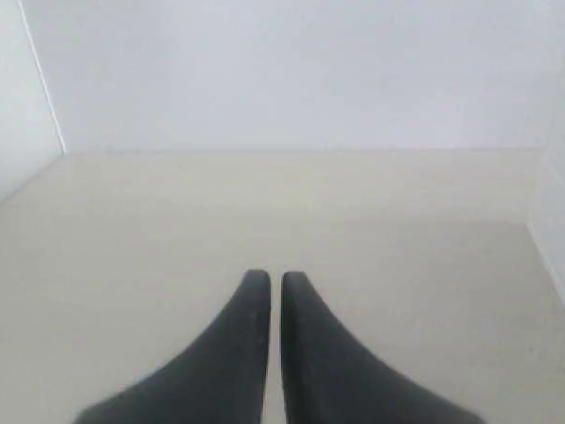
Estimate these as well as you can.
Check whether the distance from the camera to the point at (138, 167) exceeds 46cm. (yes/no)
yes

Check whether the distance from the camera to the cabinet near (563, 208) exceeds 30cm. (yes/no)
yes

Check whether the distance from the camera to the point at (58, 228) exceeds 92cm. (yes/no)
no

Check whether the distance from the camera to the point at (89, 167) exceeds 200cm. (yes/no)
no

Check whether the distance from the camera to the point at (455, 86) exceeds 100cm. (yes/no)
no

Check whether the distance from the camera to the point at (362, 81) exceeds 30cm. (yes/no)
yes

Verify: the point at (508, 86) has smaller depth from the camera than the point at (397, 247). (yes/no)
no

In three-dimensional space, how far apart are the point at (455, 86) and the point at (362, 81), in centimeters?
~12cm

